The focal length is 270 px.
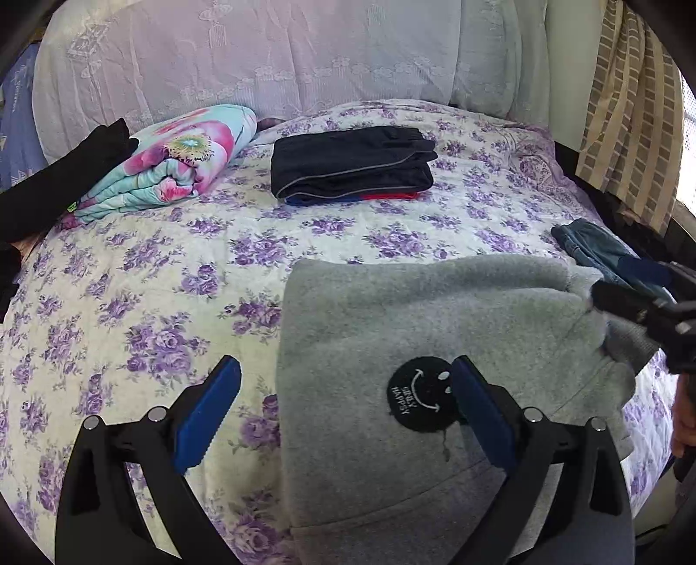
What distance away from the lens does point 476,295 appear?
0.14 meters

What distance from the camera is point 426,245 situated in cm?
31.4

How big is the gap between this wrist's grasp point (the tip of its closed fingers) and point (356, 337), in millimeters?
12

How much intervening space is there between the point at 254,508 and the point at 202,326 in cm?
15.1

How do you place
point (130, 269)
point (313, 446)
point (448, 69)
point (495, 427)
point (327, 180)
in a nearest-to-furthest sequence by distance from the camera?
1. point (495, 427)
2. point (313, 446)
3. point (130, 269)
4. point (327, 180)
5. point (448, 69)

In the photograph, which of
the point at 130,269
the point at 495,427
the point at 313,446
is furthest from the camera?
the point at 130,269

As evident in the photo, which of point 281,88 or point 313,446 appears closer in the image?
point 313,446

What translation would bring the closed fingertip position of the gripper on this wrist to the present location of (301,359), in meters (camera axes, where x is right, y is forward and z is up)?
(-0.022, 0.003, -0.003)

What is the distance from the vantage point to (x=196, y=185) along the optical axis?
0.37 m

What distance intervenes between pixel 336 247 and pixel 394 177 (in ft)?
0.57

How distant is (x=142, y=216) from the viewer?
333 millimetres

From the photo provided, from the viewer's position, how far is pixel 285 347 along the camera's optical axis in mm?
142

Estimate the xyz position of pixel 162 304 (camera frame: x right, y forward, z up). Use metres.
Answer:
(-0.171, 0.210, -0.017)

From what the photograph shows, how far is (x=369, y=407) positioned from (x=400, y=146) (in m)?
0.40

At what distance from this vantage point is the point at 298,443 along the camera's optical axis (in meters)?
0.10

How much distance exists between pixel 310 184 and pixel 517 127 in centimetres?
80.5

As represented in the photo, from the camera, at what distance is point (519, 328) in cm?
12.3

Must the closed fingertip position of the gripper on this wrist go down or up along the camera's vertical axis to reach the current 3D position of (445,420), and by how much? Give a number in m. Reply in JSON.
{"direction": "down", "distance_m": 0.025}

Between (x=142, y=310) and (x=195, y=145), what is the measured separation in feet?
1.00

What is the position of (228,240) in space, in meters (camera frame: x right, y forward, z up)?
(-0.139, 0.297, 0.055)

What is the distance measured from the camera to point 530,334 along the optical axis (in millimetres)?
119

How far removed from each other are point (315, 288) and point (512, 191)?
0.62 m

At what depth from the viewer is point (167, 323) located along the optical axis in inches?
7.66

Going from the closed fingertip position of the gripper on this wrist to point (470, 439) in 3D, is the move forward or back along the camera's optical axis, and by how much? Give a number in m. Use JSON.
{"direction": "back", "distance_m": 0.037}

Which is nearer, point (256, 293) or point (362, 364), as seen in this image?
point (362, 364)

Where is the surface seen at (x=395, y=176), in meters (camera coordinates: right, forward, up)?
(0.080, 0.386, 0.170)
